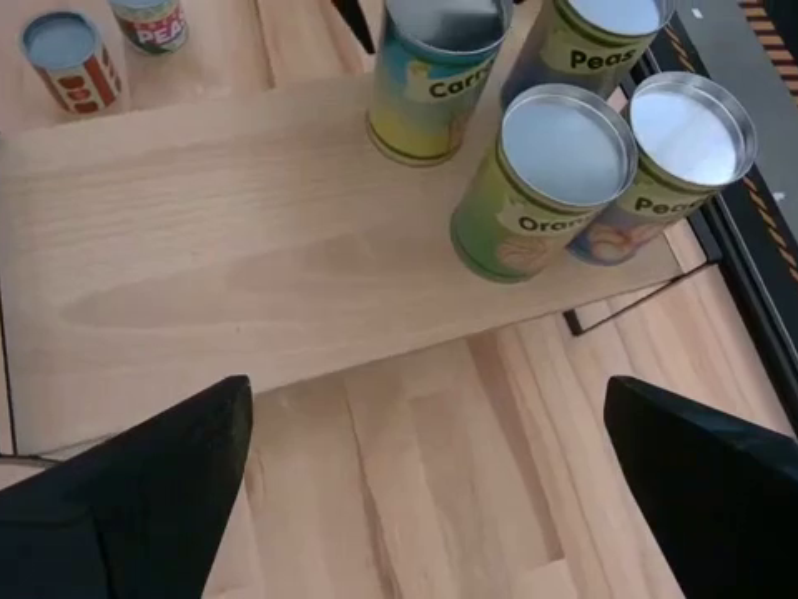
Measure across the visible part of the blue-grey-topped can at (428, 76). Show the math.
Physical size: about 6.1 cm
Edges: (376, 68), (483, 86)
Apparent size = sqrt((483 - 376)^2 + (86 - 68)^2) = 109 px
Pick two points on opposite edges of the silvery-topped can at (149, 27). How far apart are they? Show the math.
Physical size: about 6.1 cm
Edges: (120, 27), (187, 27)
Apparent size = 187 - 120 = 67 px
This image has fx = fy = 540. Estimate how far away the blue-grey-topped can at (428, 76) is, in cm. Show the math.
Depth = focal length * physical size / apparent size = 540 * 6.1 / 109 = 30.2 cm
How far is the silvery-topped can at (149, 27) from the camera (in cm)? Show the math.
Depth = focal length * physical size / apparent size = 540 * 6.1 / 67 = 49.2 cm
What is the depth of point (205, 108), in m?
0.348
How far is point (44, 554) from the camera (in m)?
0.050
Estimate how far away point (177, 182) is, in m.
0.328
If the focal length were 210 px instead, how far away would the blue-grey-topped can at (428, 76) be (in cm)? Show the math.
Depth = focal length * physical size / apparent size = 210 * 6.1 / 109 = 11.8 cm
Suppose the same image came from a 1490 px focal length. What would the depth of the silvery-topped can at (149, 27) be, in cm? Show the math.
Depth = focal length * physical size / apparent size = 1490 * 6.1 / 67 = 135.7 cm
